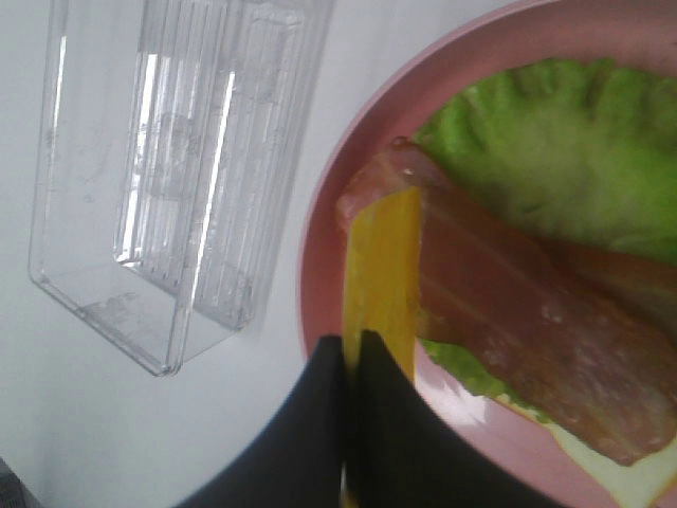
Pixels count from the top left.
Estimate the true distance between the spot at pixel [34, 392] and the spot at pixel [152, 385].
6.2 in
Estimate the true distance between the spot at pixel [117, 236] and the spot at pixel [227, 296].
4.0 in
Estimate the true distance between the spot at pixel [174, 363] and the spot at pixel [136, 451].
5.8 in
